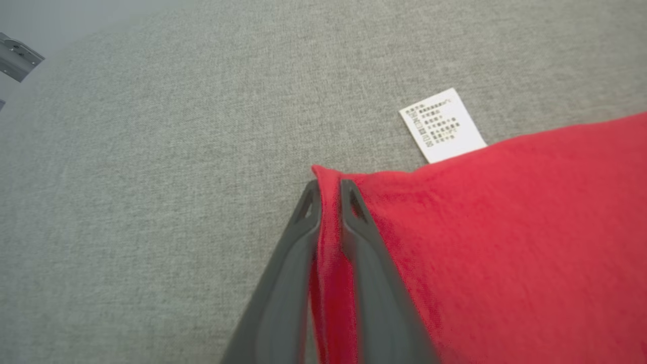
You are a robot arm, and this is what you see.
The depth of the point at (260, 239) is 102 mm.
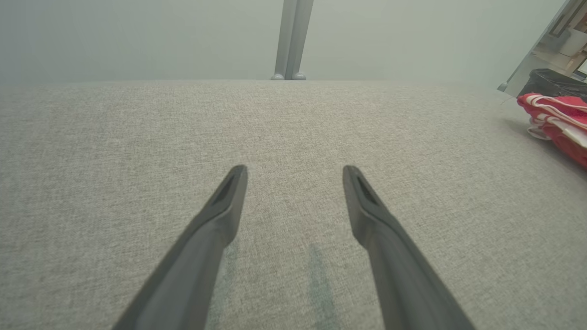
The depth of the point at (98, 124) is 180 mm.
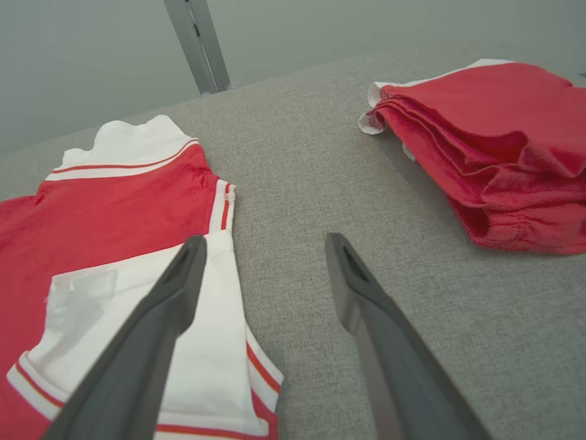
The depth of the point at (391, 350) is 69 mm.
